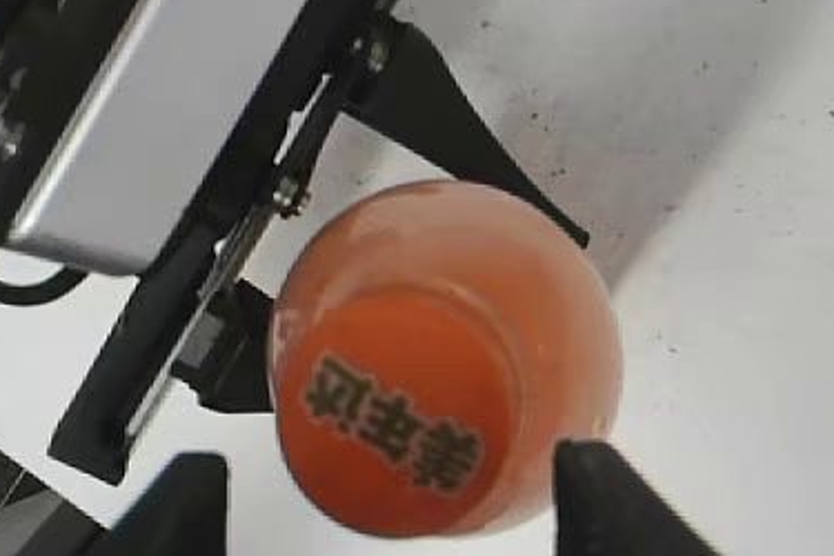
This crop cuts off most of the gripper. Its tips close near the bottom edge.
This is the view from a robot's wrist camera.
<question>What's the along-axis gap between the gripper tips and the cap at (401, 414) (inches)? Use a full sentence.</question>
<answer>The gripper's remaining advance to be level with the cap at (401, 414) is 0.3 inches.</answer>
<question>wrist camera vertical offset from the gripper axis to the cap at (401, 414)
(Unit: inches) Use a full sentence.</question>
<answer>In the eye-in-hand camera, the up/down gap between the gripper's aim and the cap at (401, 414) is 0.4 inches up.</answer>
